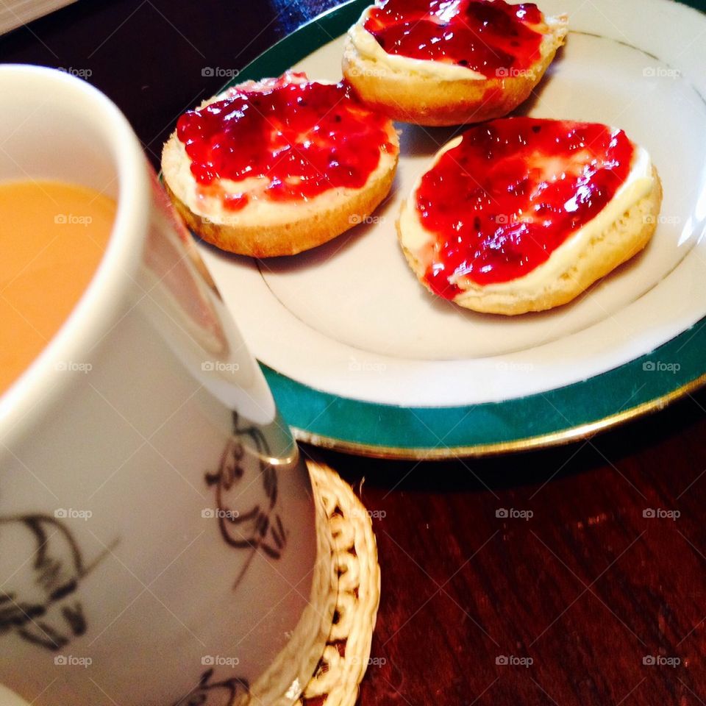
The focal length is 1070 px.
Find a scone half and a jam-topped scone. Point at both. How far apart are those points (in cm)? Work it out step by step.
Scone half: at (562, 261), depth ≈ 26.7 cm
Jam-topped scone: at (528, 212), depth ≈ 27.9 cm
Gap in the image plane ≈ 1.5 cm
Depth gap = 27.9 - 26.7 = 1.2 cm
Total distance = sqrt(gap in the image plane^2 + depth gap^2) = sqrt(1.5^2 + 1.2^2) = 1.9 cm
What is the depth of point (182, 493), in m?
0.160
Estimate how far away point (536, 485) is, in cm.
23.7
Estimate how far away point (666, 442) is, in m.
0.238
